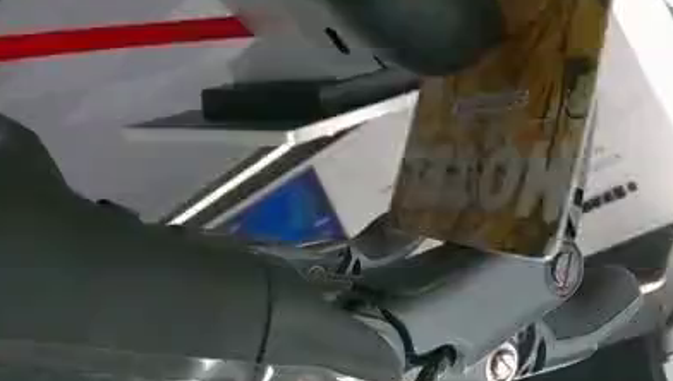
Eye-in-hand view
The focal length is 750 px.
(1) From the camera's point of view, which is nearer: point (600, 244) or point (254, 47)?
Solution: point (254, 47)
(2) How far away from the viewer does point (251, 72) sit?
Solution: 106.8 centimetres
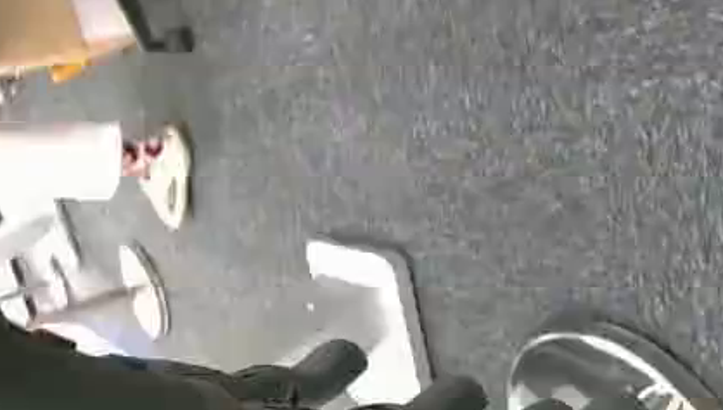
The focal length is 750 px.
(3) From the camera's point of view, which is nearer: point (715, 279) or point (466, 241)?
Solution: point (715, 279)
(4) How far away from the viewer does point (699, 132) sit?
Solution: 57.6 centimetres
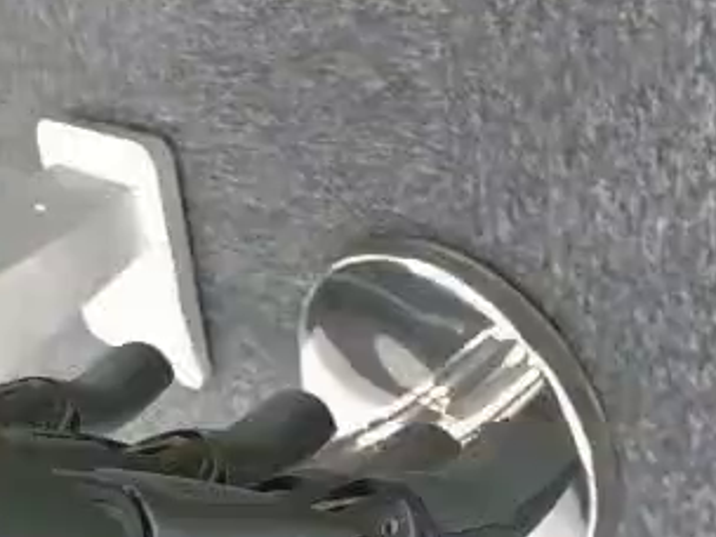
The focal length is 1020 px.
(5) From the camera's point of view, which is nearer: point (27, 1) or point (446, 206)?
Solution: point (446, 206)
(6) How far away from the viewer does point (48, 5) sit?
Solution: 99.2 centimetres
